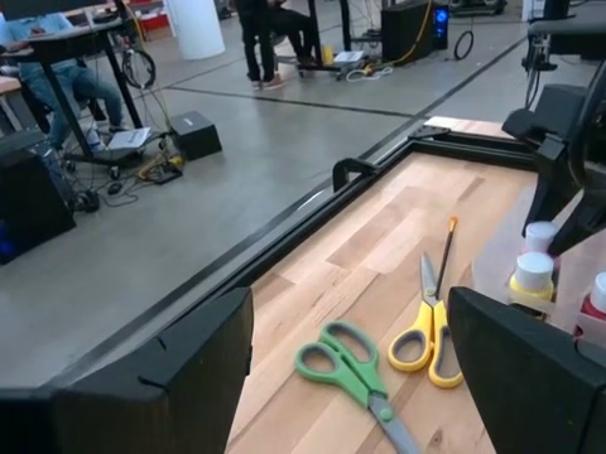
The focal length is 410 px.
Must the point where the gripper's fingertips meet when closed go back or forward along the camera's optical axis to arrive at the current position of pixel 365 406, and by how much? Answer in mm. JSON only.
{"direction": "forward", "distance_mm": 248}

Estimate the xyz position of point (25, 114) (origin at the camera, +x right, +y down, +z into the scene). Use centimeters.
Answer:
(-190.3, -77.6, 285.5)

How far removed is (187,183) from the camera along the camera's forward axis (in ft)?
9.822

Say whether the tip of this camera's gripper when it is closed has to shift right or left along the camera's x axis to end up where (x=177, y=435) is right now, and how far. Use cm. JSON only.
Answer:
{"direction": "left", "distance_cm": 3.3}

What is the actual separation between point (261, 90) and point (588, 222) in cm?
481.4

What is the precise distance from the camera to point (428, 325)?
41.3 centimetres

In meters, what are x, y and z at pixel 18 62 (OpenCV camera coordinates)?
(-1.913, -1.108, 2.798)

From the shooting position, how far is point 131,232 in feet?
8.256

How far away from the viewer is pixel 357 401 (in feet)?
1.196

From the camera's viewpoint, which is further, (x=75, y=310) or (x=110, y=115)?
(x=110, y=115)

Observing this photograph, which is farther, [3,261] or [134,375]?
[3,261]

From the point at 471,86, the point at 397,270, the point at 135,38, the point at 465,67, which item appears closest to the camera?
the point at 397,270

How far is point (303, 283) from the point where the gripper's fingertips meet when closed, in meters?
0.409

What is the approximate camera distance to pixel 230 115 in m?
4.216

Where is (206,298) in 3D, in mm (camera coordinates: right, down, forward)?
(-117, 87, 499)

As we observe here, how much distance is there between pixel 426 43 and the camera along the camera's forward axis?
16.207ft

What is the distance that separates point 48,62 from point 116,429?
11.260 ft

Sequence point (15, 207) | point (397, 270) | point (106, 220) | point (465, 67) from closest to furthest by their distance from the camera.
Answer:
point (397, 270) → point (15, 207) → point (106, 220) → point (465, 67)

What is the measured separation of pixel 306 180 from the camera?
8.983 ft

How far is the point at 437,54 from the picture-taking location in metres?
4.984

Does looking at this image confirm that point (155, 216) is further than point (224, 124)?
No

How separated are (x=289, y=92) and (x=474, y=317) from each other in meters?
4.686

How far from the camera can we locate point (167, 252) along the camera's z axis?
2260 mm

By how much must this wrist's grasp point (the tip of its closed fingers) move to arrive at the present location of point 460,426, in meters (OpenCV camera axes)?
(0.117, 0.146, 0.222)

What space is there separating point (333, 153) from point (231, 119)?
1497 mm

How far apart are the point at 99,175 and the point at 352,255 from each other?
3336mm

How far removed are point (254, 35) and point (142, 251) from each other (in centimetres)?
312.0
